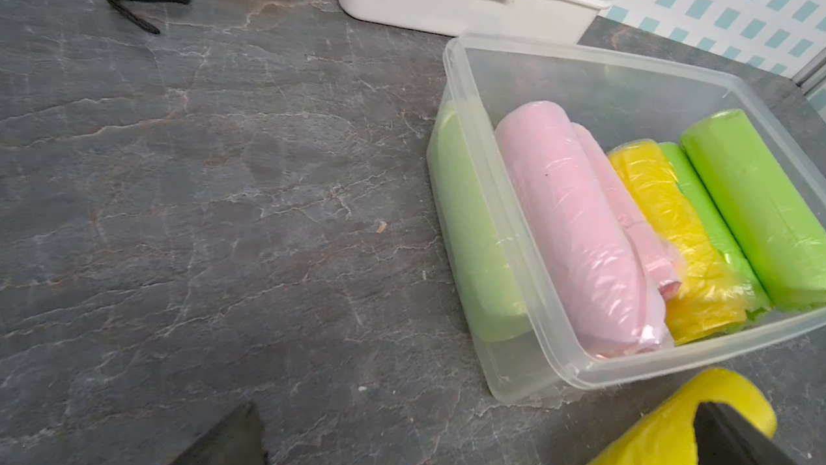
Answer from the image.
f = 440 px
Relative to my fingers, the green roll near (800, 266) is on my right.
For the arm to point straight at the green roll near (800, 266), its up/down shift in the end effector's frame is 3.5 in down.
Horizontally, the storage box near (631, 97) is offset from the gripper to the right.
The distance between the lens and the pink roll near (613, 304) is 7.7 in.
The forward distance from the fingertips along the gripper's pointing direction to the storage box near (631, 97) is 11.4 in.
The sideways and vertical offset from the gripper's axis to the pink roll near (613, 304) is 2.5 in right and 1.8 in down.
